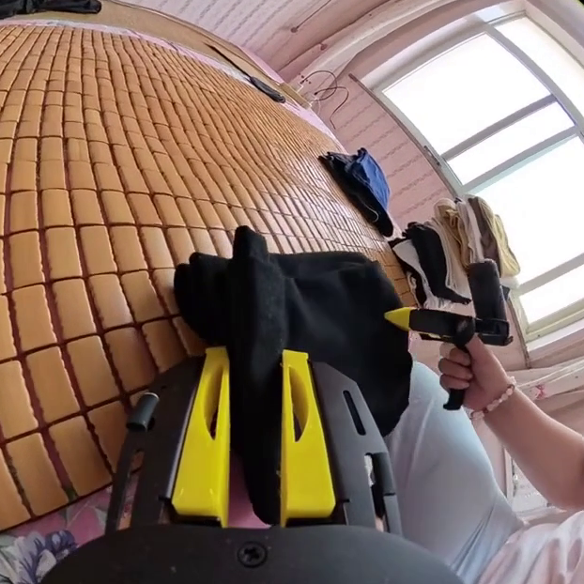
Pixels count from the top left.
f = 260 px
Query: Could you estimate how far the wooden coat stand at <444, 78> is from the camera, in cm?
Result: not found
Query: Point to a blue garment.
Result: <362, 178>
